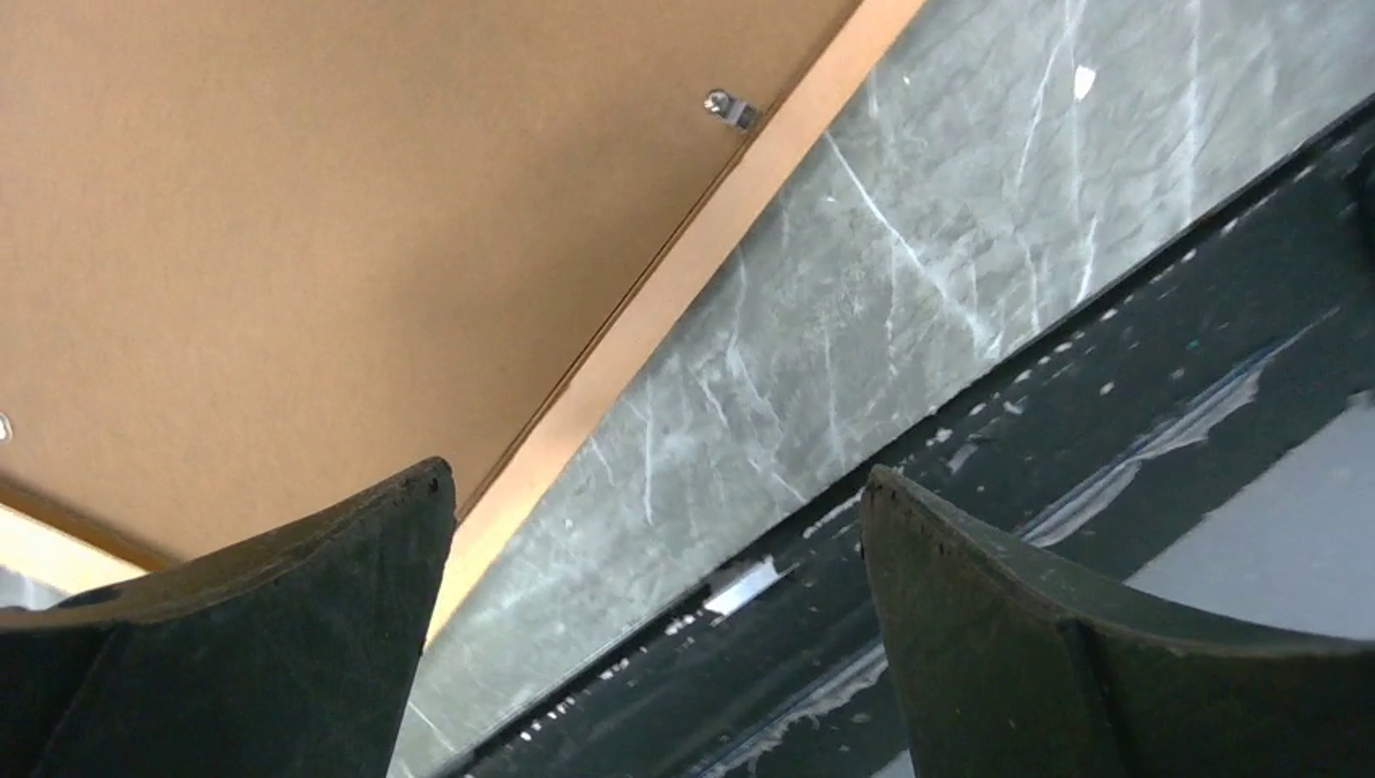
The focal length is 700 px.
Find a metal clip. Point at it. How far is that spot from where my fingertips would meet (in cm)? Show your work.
Where the fingertips would meet: at (656, 475), depth ~ 14.9 cm
Metal clip: at (723, 104), depth ~ 20.3 cm
Forward = object depth - fingertip depth = 20.3 - 14.9 = 5.4 cm
Right of the fingertips ~ 1.7 cm
Down from the fingertips ~ -10.1 cm
Total distance = sqrt(forward**2 + right**2 + down**2) = sqrt(5.4**2 + 1.7**2 + (-10.1)**2) = 11.6 cm
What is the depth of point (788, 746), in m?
0.278
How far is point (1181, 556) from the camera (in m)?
0.307
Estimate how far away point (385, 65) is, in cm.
18.0
